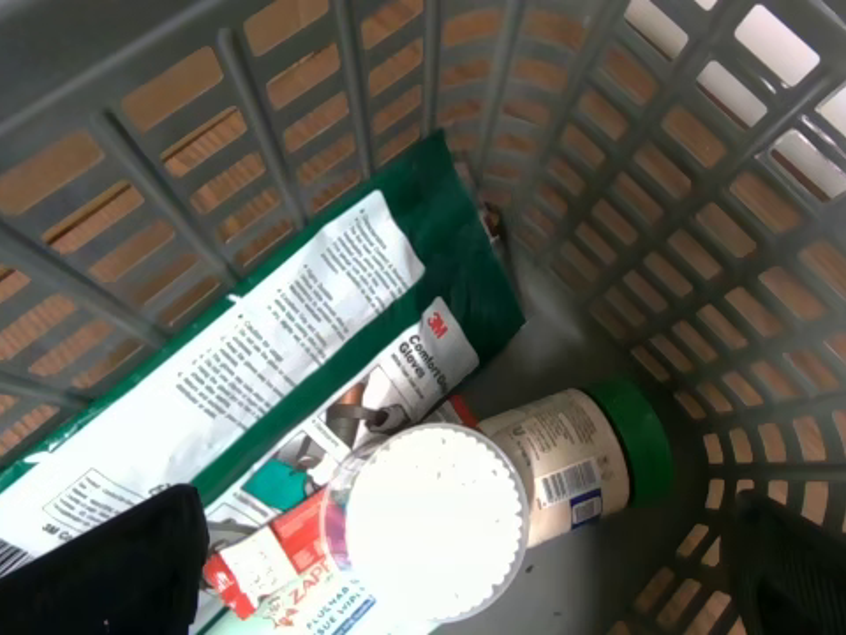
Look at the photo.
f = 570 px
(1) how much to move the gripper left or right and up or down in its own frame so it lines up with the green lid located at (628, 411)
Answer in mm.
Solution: The sideways and vertical offset from the gripper's axis to the green lid located at (628, 411) is 86 mm to the right and 95 mm down.
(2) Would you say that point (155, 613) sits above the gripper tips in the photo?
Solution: No.
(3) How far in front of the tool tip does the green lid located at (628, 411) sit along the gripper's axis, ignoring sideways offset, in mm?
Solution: The green lid located at (628, 411) is 166 mm ahead.
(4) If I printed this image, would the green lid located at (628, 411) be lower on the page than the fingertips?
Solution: No.
